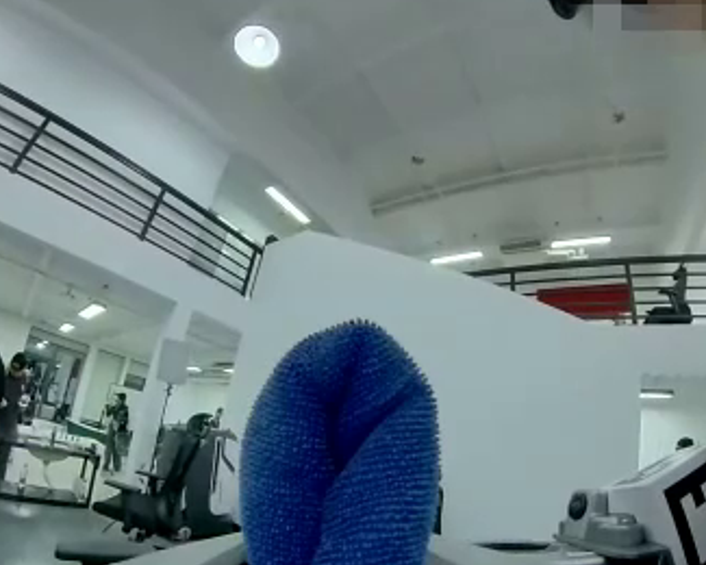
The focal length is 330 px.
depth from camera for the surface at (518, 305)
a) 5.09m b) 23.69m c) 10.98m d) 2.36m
d)
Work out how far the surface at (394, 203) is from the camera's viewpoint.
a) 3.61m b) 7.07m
b)
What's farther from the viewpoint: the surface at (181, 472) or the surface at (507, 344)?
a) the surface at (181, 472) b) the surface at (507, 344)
b)
